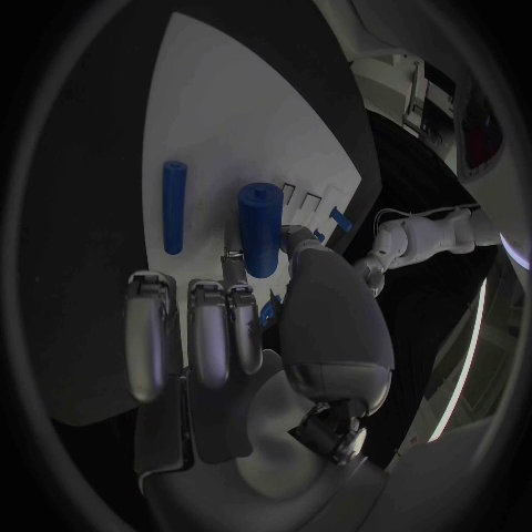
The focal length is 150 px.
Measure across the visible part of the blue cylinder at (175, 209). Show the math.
Physical span ~ 5.0 cm
Edges: (175, 162), (175, 254)
Span in pixels = 254 - 162 = 92 px
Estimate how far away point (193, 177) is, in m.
0.089
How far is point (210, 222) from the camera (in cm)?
11.9
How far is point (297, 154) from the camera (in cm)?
13.5
